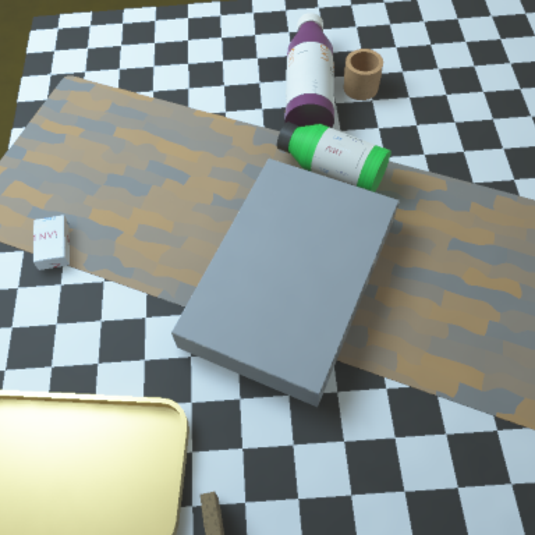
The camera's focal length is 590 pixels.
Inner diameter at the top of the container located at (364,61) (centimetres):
3.1
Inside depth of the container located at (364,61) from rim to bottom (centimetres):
3.4
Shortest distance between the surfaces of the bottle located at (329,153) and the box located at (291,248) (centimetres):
0.8
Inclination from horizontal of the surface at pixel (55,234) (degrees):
0
